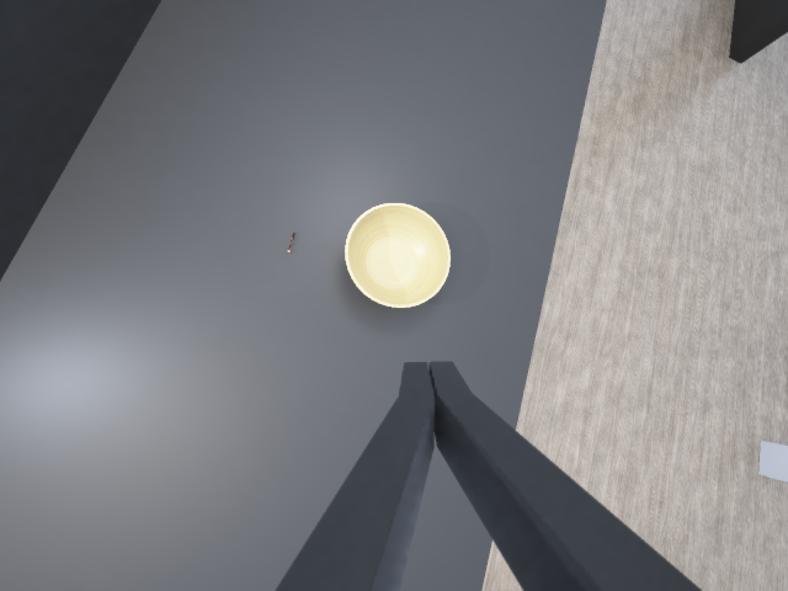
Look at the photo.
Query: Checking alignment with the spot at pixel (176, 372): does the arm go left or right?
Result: It's left for the spot at pixel (176, 372).
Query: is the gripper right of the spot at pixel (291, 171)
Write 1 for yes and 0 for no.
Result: 1
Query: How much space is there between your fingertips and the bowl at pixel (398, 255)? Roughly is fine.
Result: Around 33 cm, I'd say.
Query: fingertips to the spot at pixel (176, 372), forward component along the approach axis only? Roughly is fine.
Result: 23 cm ahead.
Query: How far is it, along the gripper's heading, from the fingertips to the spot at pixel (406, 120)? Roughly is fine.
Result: Estimated 41 cm.
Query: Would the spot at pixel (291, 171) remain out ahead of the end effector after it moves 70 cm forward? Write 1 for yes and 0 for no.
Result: 0
